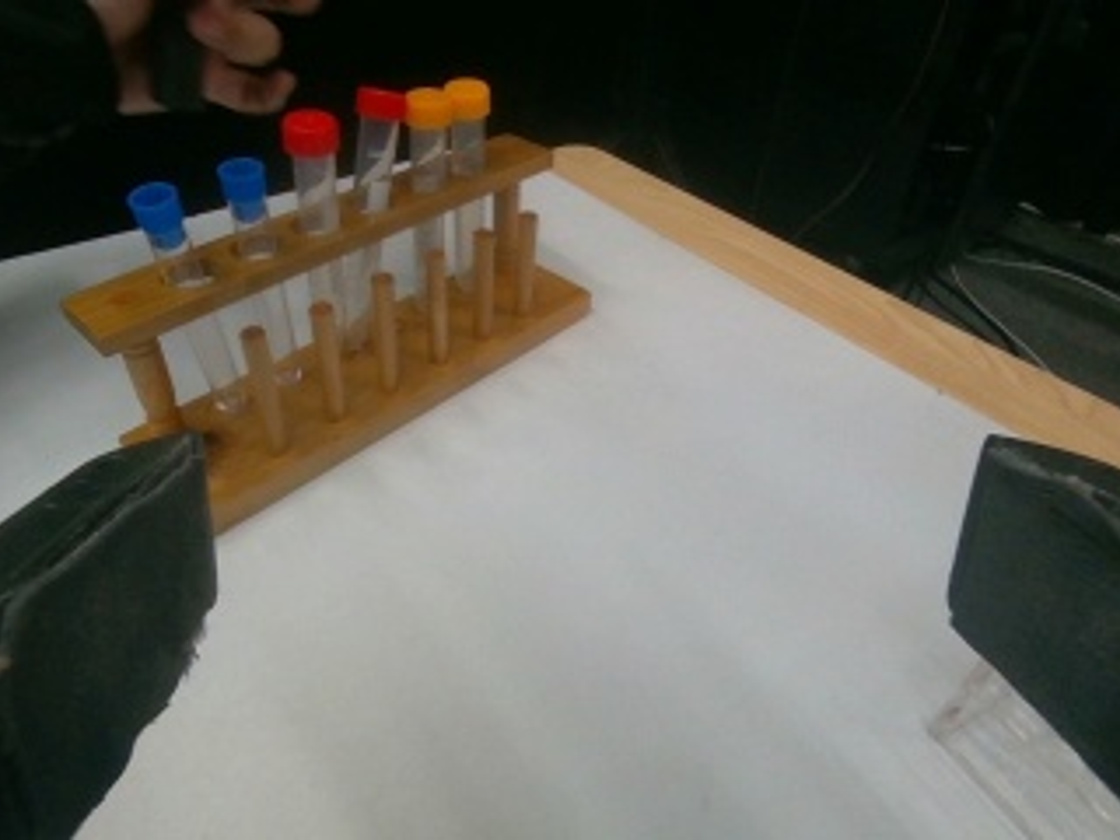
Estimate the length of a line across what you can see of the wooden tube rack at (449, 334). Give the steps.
Physical size ~ 19.2 cm
Opposite edges: (146, 413), (532, 258)
Size in pixels = sqrt((532 - 146)**2 + (413 - 258)**2) = 416 px
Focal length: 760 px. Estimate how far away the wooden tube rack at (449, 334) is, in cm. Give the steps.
Distance from the camera = focal length * physical size / size in pixels = 760 * 19.2 / 416 = 35.1 cm
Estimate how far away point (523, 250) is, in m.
0.375
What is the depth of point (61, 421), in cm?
35.7
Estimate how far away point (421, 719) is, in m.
0.247
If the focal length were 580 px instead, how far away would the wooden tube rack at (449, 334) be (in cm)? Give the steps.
Distance from the camera = focal length * physical size / size in pixels = 580 * 19.2 / 416 = 26.8 cm
